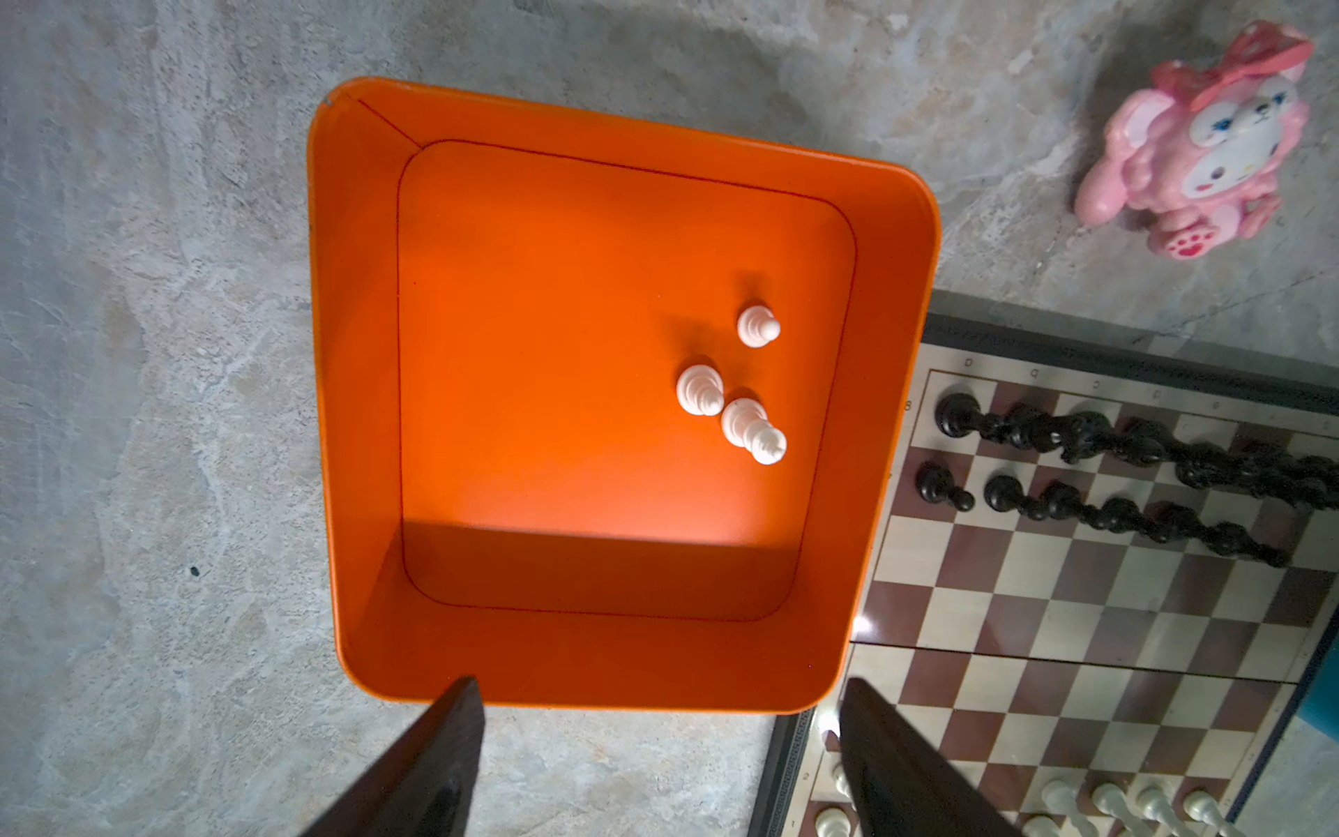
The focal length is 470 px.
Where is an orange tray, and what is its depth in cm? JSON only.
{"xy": [574, 553], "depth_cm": 21.6}
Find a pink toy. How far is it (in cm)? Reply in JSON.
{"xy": [1201, 137], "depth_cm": 16.3}
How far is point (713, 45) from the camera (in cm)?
17.7
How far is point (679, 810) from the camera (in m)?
0.263
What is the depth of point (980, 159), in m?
0.194
